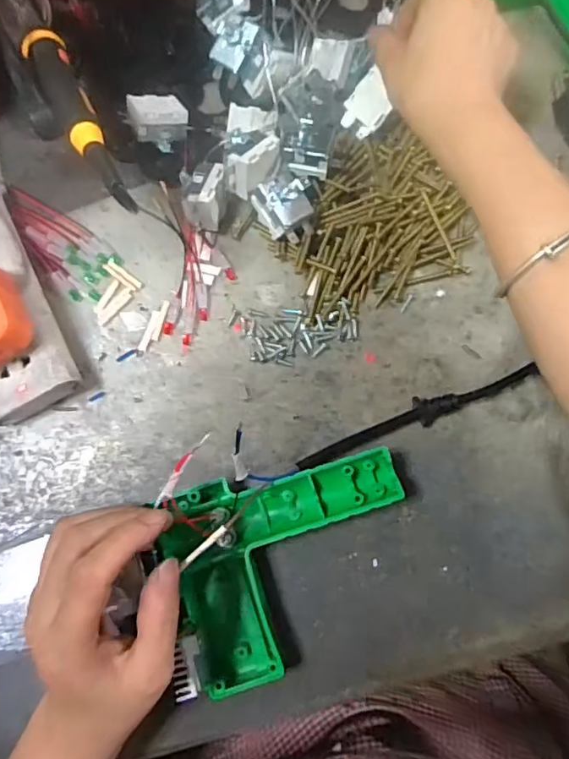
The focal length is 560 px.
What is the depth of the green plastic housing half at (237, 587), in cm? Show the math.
Edge pixels: (154, 554), (403, 484)
Physical size ≈ 16.0 cm
Size in pixels = √((403 - 154)² + (554 - 484)²) = 259 px
Depth = focal length × physical size / size in pixels = 560 × 16.0 / 259 = 34.6 cm
